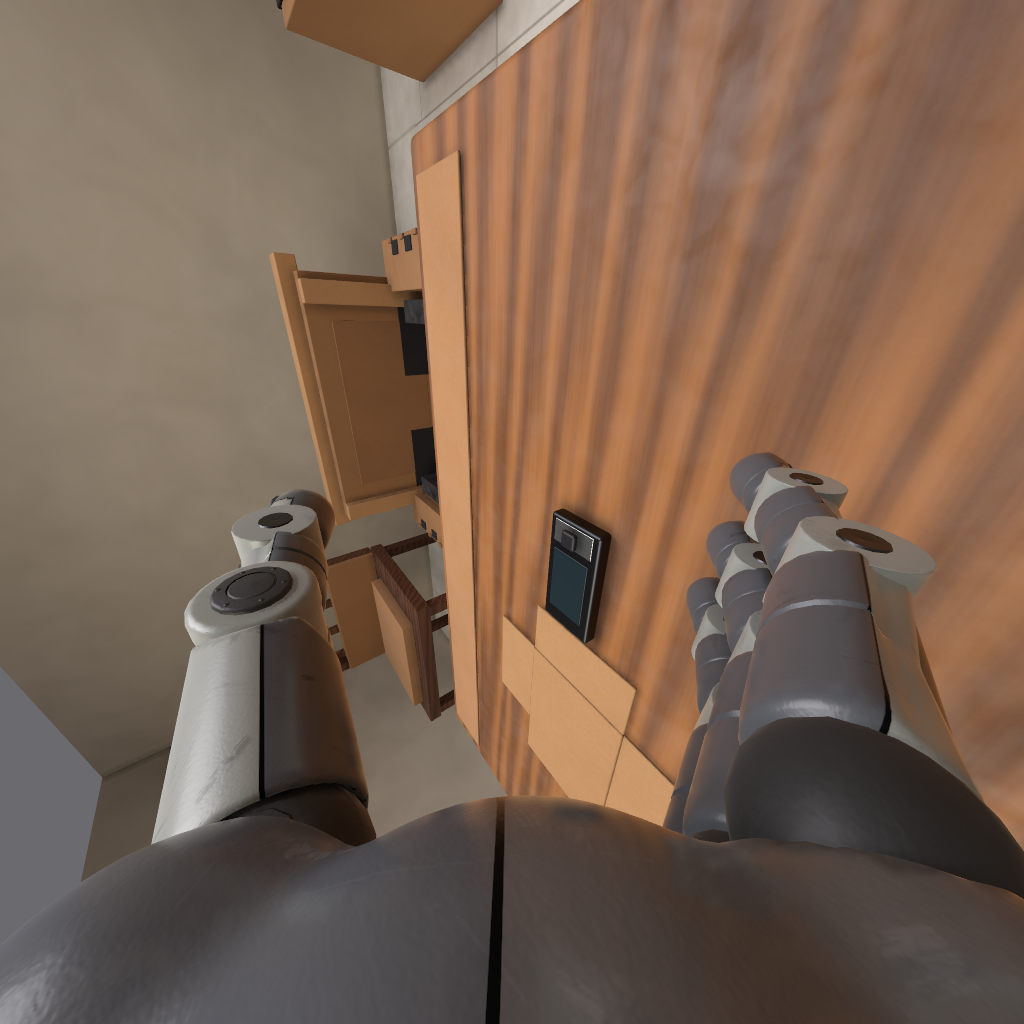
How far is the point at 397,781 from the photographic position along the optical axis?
2429 millimetres

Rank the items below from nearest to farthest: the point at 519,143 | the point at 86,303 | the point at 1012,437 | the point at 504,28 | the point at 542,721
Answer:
the point at 1012,437 < the point at 519,143 < the point at 542,721 < the point at 504,28 < the point at 86,303

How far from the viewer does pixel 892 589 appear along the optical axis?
0.224ft

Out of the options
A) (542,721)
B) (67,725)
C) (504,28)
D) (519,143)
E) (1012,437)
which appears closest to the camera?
(1012,437)

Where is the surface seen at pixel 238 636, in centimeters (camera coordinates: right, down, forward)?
(-6.0, 2.7, 8.0)

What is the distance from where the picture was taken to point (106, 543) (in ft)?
6.48

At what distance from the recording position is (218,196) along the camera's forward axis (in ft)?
5.70

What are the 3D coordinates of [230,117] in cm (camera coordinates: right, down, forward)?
(-127.7, -179.0, 166.7)

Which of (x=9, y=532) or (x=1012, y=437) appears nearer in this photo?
(x=1012, y=437)

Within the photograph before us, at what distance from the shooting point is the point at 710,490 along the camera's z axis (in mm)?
303

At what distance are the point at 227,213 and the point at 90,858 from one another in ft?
11.59

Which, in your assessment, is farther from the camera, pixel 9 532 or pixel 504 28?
pixel 9 532

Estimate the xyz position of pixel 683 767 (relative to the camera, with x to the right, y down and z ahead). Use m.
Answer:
(0.048, 0.071, 0.102)

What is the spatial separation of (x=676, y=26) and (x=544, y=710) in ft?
2.51

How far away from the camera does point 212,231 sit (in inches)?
69.64

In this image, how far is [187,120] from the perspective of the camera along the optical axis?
5.247ft

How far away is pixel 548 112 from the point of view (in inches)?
13.02

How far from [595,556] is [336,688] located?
35.2 cm

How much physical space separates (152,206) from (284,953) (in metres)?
2.65

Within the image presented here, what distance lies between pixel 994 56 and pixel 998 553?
22.3 centimetres

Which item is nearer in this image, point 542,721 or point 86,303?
point 542,721

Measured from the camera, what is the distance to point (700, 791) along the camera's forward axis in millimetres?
68

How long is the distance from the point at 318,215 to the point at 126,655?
9.174 feet
